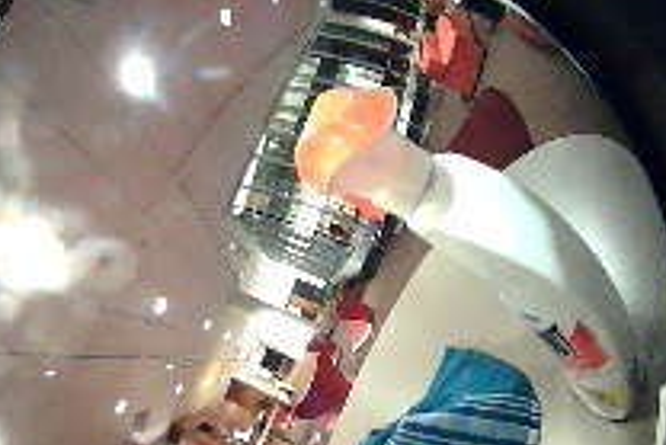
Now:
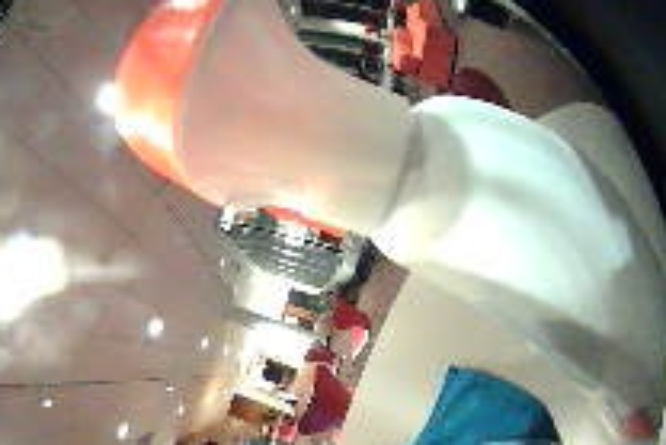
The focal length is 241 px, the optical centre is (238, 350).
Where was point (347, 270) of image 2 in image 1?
[354, 265]
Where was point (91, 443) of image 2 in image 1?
[88, 416]
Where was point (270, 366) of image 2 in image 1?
[269, 354]
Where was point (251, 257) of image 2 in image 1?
[260, 244]
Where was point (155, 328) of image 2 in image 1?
[159, 307]
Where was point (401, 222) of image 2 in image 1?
[418, 207]
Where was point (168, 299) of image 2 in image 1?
[173, 279]
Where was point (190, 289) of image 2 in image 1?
[196, 271]
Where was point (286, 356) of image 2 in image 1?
[286, 346]
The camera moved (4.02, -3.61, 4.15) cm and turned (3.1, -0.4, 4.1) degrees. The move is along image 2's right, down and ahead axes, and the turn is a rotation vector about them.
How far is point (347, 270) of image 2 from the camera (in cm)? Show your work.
Same point in image 1: (354, 265)
Lens distortion: too large to triangulate
Depth by eye ≈ 372.9 cm
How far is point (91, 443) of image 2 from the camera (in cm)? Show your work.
Same point in image 1: (88, 416)
Lens distortion: too large to triangulate
Depth by eye ≈ 256.7 cm
